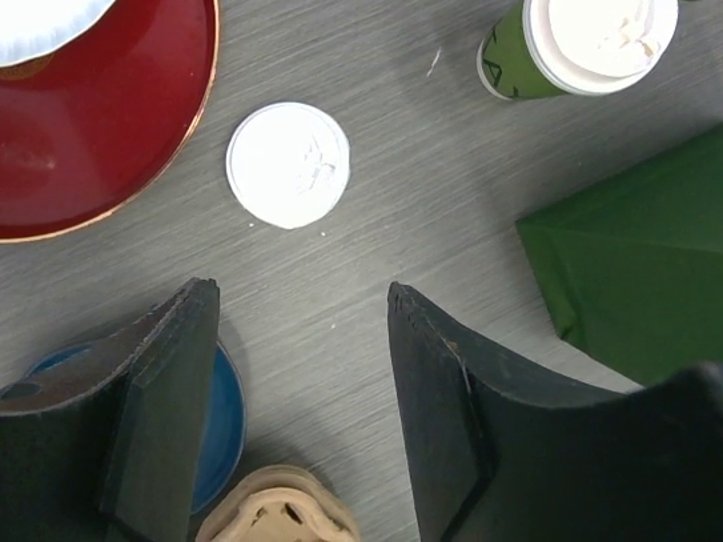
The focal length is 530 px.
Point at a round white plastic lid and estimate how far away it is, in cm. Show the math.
Position in the image: (289, 149)
Endpoints: (260, 219), (316, 108)
Span in the image = sqrt((316 - 260)^2 + (219 - 108)^2) = 124 px
Real span: about 8.9 cm
Depth = focal length * real span / span in the image = 530 * 8.9 / 124 = 38.0 cm
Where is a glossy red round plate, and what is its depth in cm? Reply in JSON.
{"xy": [85, 129], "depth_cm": 38.0}
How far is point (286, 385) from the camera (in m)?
0.411
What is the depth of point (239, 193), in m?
0.378
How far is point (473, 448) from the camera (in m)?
0.074
